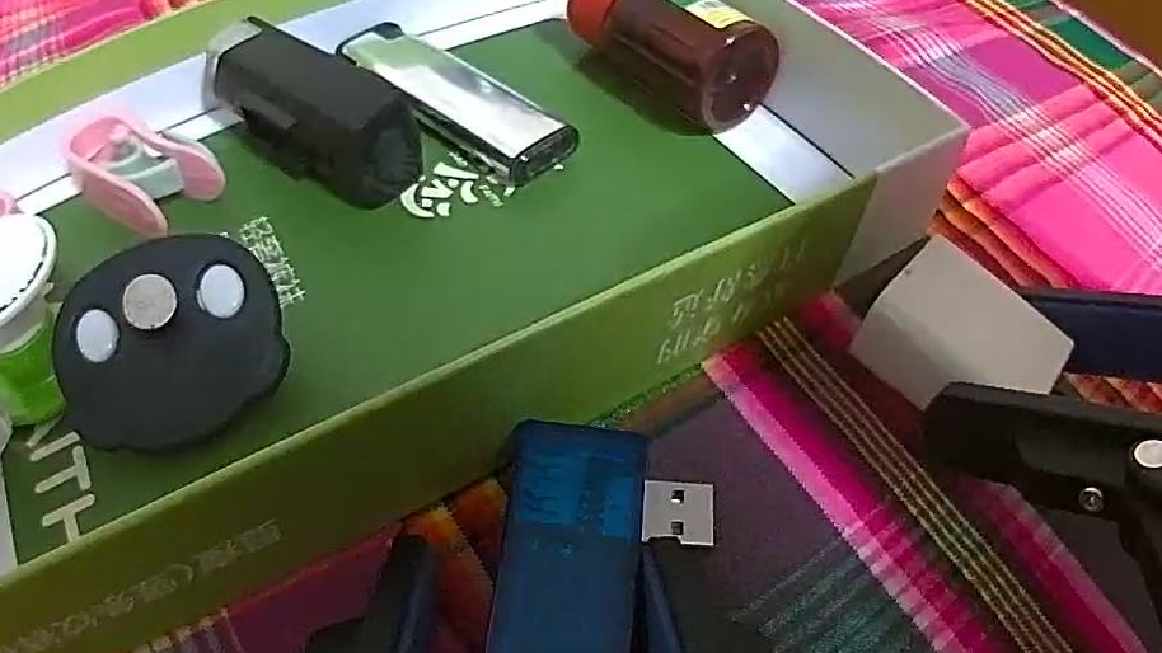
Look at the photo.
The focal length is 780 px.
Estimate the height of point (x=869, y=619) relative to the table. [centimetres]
0.0 centimeters
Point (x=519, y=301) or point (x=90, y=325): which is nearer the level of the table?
point (x=519, y=301)
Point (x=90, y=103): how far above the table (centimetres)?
2.1 centimeters
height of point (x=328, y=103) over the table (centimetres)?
2.7 centimeters
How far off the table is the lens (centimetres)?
12.3 centimeters
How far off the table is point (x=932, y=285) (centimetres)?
2.0 centimeters
